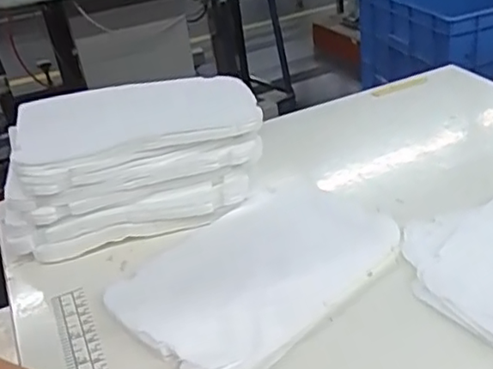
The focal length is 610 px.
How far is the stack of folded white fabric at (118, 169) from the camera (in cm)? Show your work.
Opposite edges: (5, 190), (262, 140)
Actual size ≈ 22.4 cm
Apparent size = √((262 − 5)² + (190 − 140)²) = 262 px
Depth = focal length × actual size ÷ apparent size = 610 × 22.4 ÷ 262 = 52.2 cm
